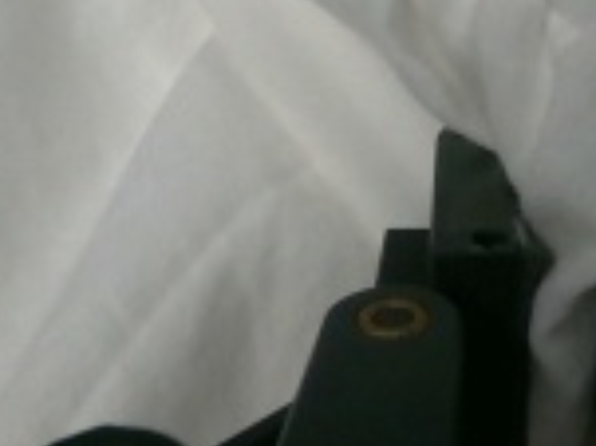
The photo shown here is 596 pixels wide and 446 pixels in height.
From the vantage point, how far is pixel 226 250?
0.474 feet

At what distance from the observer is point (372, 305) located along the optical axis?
0.247ft

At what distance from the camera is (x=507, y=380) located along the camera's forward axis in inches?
3.17

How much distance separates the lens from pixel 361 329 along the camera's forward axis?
72 mm

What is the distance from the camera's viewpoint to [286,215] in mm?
144

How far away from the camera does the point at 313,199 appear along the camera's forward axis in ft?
0.470
